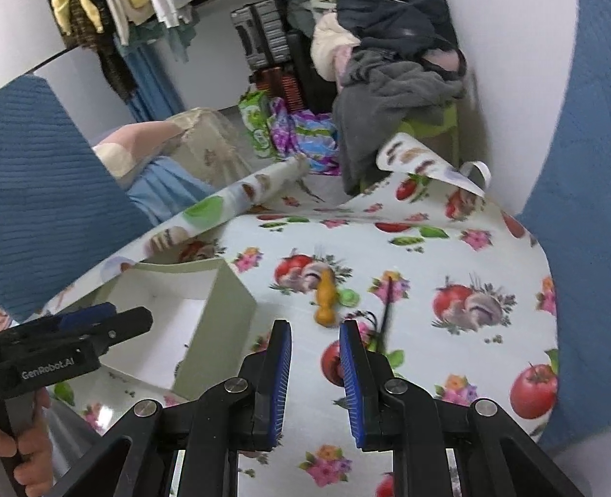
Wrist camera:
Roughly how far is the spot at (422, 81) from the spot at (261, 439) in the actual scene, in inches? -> 28.9 in
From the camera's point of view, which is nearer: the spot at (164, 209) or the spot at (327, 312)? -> the spot at (327, 312)
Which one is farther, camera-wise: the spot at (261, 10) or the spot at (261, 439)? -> the spot at (261, 10)
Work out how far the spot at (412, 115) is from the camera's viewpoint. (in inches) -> 24.7 in
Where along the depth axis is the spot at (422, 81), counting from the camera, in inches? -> 22.8 in
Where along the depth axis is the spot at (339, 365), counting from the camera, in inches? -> 13.7 in
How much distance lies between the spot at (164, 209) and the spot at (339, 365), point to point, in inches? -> 20.8 in
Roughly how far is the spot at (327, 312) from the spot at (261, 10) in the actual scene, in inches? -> 62.3 in
